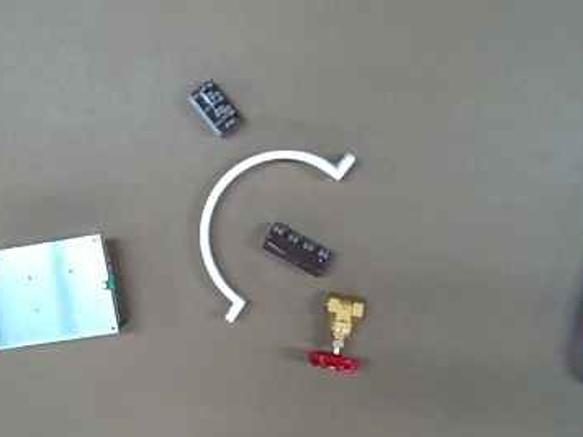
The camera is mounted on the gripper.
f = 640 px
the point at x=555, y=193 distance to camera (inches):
25.4
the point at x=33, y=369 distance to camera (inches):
25.0
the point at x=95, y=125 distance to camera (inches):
24.4
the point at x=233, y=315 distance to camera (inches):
24.3
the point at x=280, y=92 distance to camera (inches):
24.6
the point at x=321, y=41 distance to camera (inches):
24.5
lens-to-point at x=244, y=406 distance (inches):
25.5
